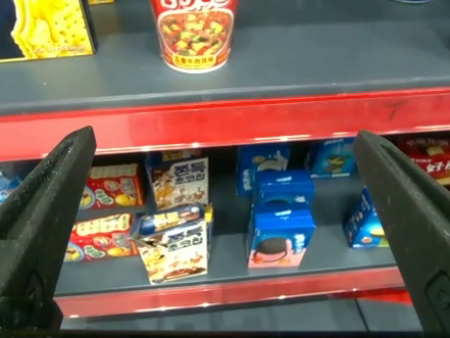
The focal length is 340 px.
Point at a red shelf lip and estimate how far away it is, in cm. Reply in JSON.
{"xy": [242, 122], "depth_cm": 30.6}
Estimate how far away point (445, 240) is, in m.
0.081
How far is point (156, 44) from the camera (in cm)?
36.4
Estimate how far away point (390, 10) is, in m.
0.426
